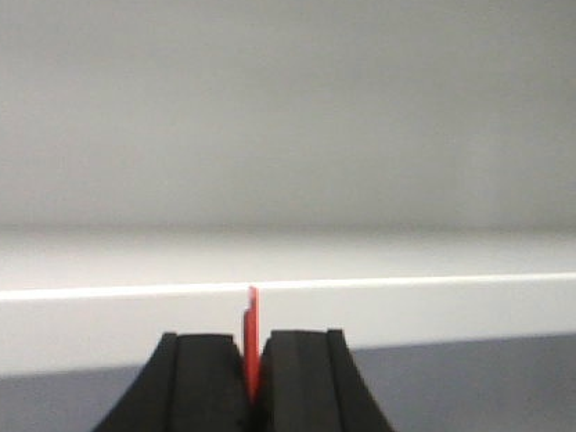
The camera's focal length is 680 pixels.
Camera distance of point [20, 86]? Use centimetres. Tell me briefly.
Point [20, 86] sits 46.9 cm from the camera.
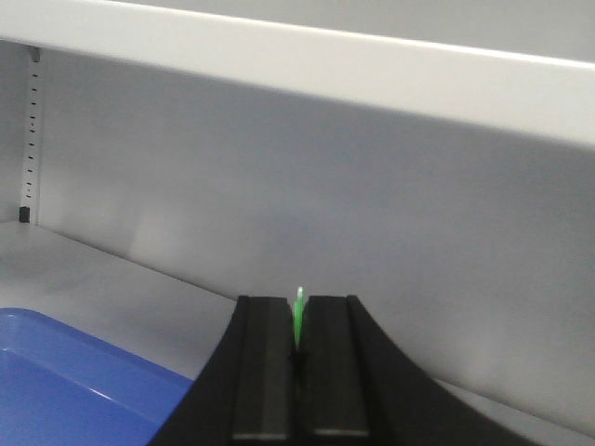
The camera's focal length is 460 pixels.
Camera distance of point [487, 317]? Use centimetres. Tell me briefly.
Point [487, 317] sits 44.6 cm from the camera.
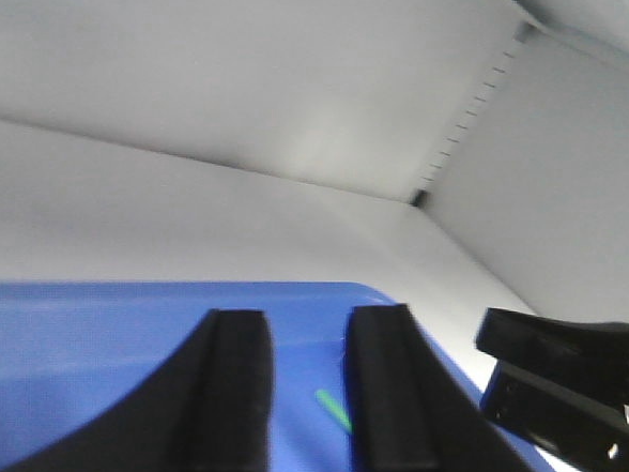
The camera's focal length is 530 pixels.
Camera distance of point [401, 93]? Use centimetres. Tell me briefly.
Point [401, 93] sits 56.0 cm from the camera.
